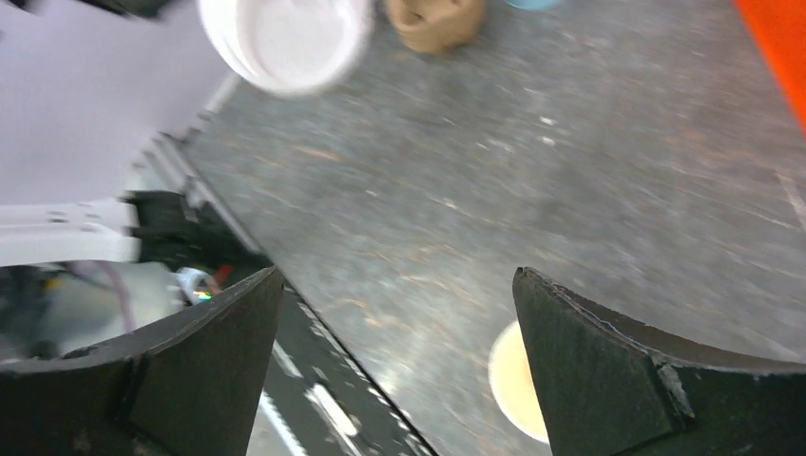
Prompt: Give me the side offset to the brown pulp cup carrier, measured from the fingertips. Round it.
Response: right: 4 cm

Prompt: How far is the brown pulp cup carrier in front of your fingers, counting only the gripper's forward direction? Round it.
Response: 39 cm

